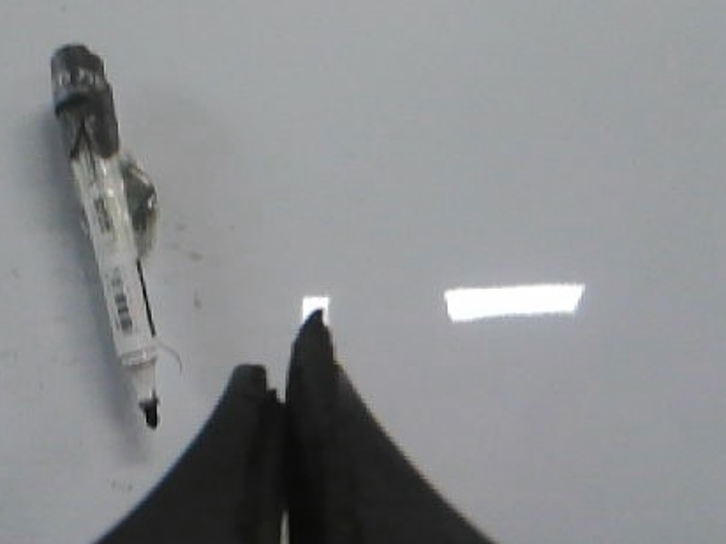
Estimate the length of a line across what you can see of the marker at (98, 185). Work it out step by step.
Actual span ≈ 13.0 cm
Edges: (73, 44), (136, 396)
Span in the image = √((136 − 73)² + (396 − 44)²) = 358 px
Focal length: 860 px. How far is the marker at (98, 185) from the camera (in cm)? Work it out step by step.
Depth = focal length × actual span ÷ span in the image = 860 × 13.0 ÷ 358 = 31.2 cm
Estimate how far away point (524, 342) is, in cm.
33.6
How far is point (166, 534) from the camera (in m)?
0.077
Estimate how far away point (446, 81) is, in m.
0.351
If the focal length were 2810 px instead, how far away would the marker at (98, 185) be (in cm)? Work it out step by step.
Depth = focal length × actual span ÷ span in the image = 2810 × 13.0 ÷ 358 = 102.0 cm
